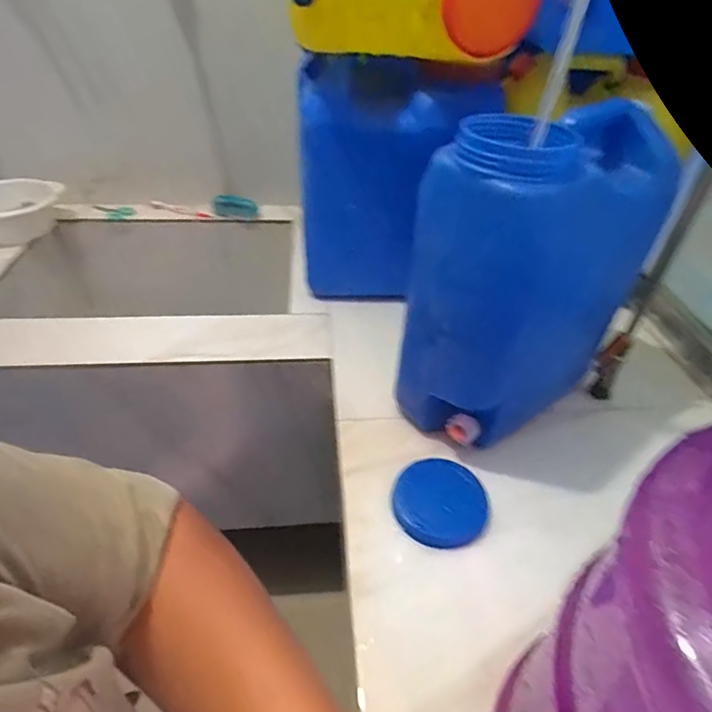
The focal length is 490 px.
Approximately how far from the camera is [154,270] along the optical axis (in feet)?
3.77

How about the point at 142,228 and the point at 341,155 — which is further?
the point at 142,228

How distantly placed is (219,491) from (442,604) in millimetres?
608

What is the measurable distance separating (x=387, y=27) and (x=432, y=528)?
0.69m

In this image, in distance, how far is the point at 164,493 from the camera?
0.33m

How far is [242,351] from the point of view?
833mm

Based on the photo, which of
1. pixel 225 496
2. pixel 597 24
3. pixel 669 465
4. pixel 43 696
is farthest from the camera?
pixel 225 496

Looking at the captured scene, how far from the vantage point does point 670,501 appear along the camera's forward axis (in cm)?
22.9

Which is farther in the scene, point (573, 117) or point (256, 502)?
point (256, 502)

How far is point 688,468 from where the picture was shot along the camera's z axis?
239mm

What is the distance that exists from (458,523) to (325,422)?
15.72 inches

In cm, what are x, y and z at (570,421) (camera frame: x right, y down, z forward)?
(33.7, 10.2, 76.9)

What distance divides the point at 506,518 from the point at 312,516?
0.62 m

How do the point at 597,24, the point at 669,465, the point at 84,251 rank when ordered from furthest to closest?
the point at 84,251
the point at 597,24
the point at 669,465

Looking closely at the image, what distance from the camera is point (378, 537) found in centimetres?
58.8

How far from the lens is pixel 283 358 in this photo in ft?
2.71

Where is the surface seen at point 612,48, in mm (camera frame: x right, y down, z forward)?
(390, -467, 743)

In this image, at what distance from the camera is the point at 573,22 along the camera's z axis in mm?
676

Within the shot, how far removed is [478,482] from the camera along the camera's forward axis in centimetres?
64.3

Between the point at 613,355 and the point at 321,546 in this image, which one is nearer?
the point at 613,355

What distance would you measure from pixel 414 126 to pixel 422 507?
1.907ft

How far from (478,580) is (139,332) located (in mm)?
682

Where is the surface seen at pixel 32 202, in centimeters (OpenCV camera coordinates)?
(-74.7, -35.4, 112.8)
